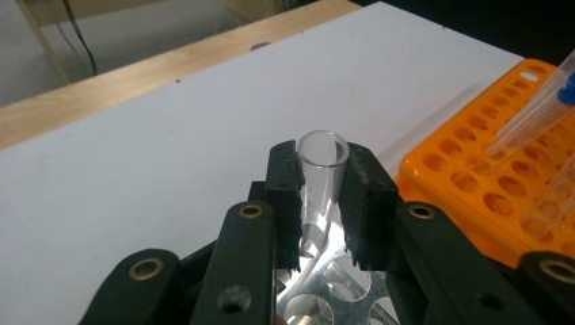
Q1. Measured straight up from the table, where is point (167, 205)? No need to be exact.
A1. 0 inches

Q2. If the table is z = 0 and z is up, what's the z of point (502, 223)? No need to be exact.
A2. 2 inches

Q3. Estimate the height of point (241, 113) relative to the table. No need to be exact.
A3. 0 inches

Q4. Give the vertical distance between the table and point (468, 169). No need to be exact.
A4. 2 inches

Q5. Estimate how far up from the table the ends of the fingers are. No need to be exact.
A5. 4 inches

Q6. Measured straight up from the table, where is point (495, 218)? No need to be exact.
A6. 2 inches

